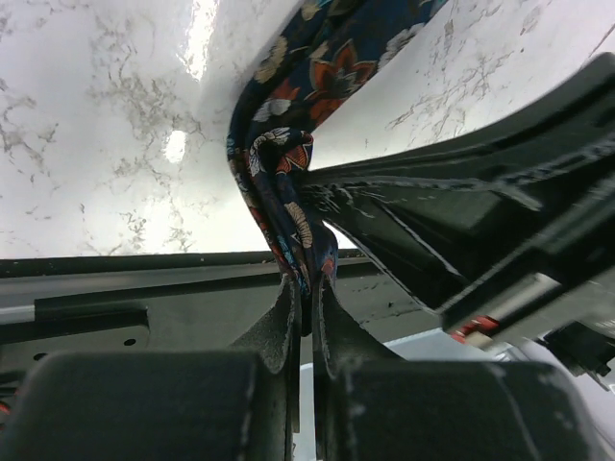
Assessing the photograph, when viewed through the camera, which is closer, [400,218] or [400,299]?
[400,218]

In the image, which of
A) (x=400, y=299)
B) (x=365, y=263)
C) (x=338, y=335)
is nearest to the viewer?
(x=338, y=335)

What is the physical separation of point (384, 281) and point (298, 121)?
0.20 meters

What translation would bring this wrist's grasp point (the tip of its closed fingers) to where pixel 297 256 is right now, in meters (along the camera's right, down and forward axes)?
(-0.004, -0.010, -0.013)

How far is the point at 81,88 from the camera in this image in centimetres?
12.6

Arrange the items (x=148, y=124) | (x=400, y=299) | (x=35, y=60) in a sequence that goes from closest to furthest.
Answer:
(x=35, y=60) < (x=148, y=124) < (x=400, y=299)

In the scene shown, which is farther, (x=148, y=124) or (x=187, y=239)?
(x=187, y=239)

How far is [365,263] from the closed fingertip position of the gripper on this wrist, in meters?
0.15

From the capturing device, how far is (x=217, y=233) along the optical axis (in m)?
0.20

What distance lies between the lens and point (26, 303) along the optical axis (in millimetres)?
173

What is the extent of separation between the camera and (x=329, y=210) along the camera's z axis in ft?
0.53

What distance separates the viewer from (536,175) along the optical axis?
11.1 centimetres

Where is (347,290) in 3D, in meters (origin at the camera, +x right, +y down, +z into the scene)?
(0.028, 0.048, 0.307)

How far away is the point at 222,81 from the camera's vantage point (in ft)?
0.48

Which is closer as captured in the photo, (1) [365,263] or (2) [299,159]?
(2) [299,159]

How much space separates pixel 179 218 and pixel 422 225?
11.3 centimetres

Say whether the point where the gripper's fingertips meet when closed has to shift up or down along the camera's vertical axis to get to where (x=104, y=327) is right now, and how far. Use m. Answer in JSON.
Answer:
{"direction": "down", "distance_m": 0.031}

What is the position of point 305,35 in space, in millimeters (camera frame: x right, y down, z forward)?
(-3, -77, 146)

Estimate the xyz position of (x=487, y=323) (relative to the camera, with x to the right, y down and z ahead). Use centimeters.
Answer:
(6.7, 3.5, 14.4)

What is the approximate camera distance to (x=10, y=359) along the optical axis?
0.18m

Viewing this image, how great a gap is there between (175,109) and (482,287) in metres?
0.14

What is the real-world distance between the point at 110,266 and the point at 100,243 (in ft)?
0.05

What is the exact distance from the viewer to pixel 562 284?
0.12 metres

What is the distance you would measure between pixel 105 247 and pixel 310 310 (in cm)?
11.9

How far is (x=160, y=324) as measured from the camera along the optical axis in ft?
0.73

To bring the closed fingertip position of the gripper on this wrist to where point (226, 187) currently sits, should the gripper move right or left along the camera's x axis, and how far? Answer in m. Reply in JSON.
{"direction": "left", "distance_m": 0.040}

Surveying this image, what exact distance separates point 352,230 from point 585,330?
0.42 meters
